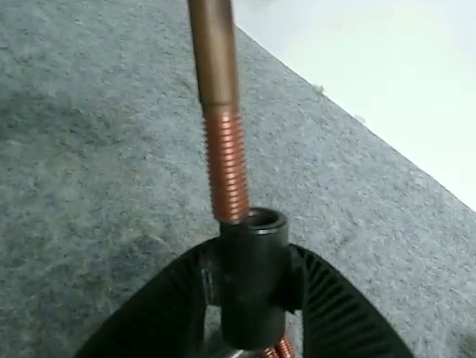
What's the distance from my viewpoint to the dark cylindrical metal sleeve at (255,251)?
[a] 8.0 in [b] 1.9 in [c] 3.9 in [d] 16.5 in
[c]
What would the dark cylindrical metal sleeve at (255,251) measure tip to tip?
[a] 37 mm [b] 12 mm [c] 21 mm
[a]
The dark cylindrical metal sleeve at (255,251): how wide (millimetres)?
15 mm
